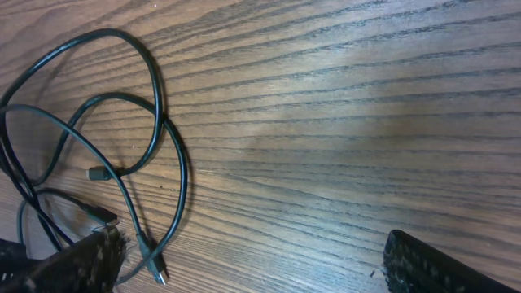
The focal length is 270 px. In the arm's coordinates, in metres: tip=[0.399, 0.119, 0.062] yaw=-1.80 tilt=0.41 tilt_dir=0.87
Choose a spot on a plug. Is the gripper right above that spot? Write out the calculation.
Plug: pixel (156, 265)
Where the gripper would land: (300, 178)
Error right in the picture ≈ -0.118 m
Error up in the picture ≈ -0.094 m
Picture right, in the arm's axes = (cos(yaw), sin(yaw)) = (cos(-1.80), sin(-1.80)) = (-0.227, -0.974)
Picture up, in the arm's axes = (-sin(yaw), cos(yaw)) = (0.974, -0.227)
Move = error right * picture right + error up * picture up = -0.118 * (-0.227, -0.974) + (-0.094) * (0.974, -0.227) = (-0.065, 0.136) m
Goal = tip + move = (0.399, 0.119) + (-0.065, 0.136) = (0.334, 0.255) m
Distance to move = sqrt((-0.065)^2 + 0.136^2) = 0.151 m
Lined up (within 0.02 m)? 0.151 >= 0.02, so no
